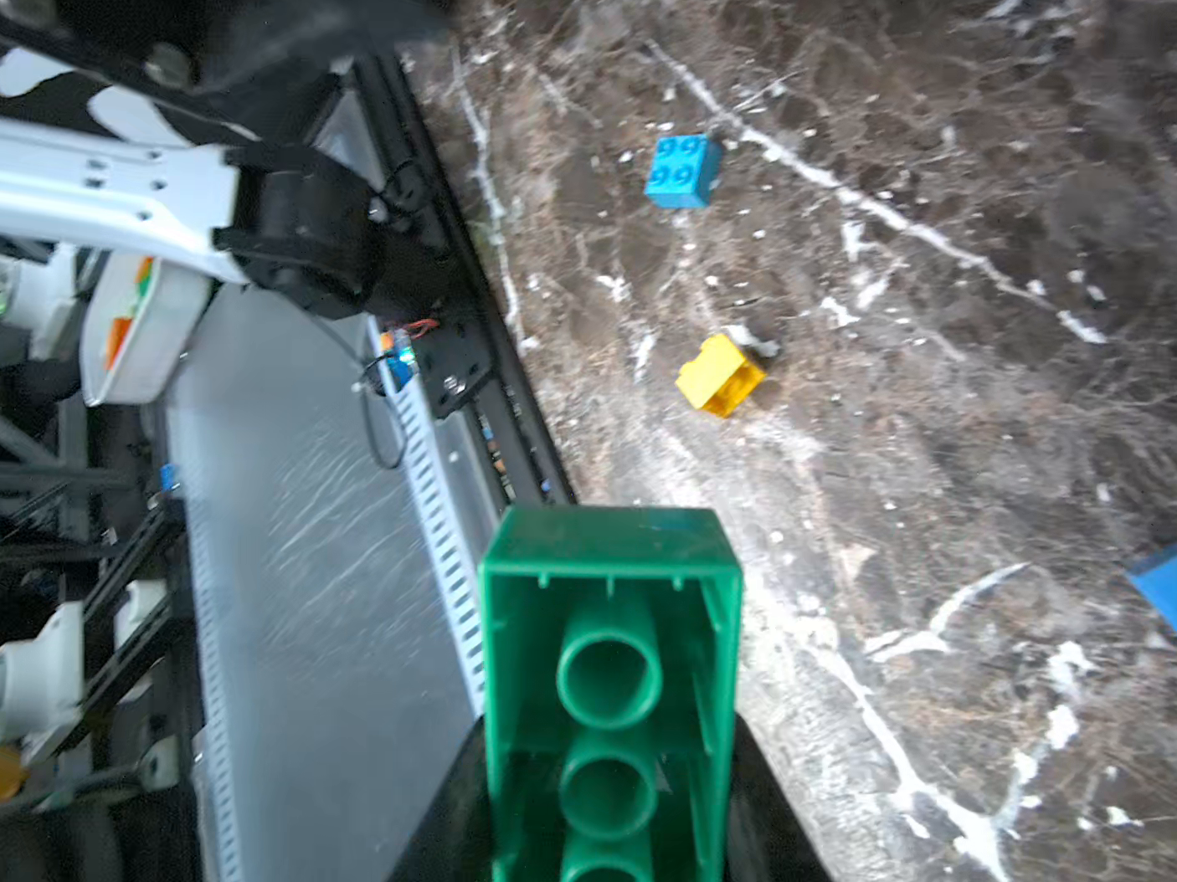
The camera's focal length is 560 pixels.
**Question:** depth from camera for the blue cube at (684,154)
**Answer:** That's 0.318m.

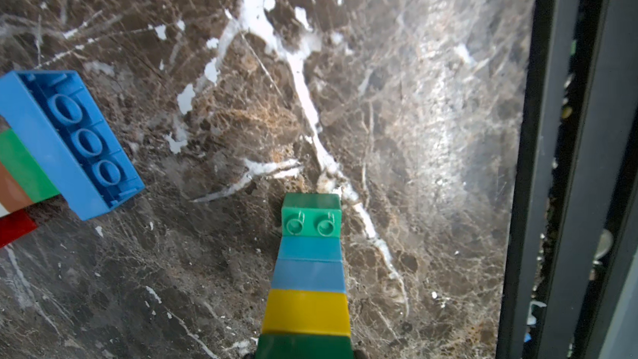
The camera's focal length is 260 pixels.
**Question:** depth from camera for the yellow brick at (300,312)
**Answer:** That's 0.096m.

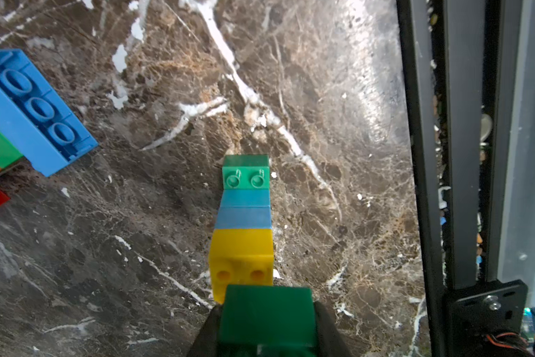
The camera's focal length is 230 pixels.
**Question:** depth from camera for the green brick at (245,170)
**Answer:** That's 0.155m.

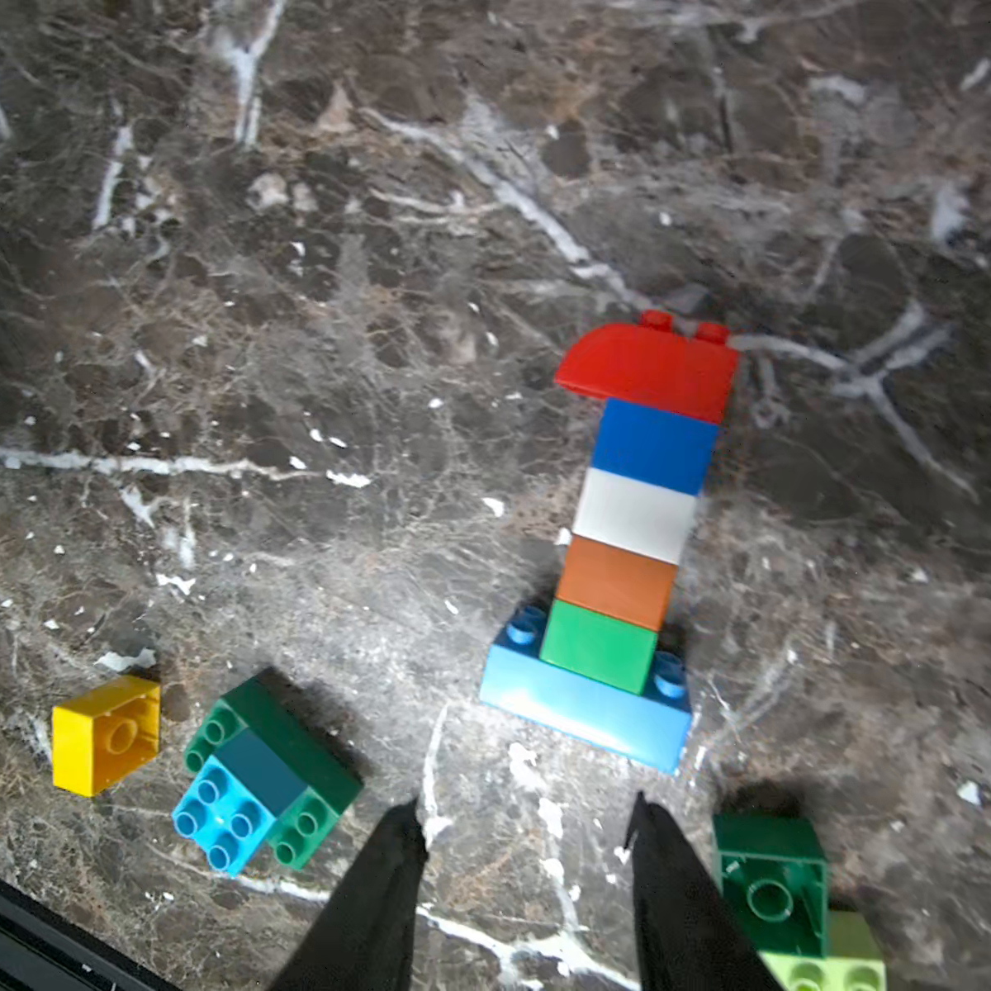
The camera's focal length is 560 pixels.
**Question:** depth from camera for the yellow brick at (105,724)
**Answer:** That's 0.221m.

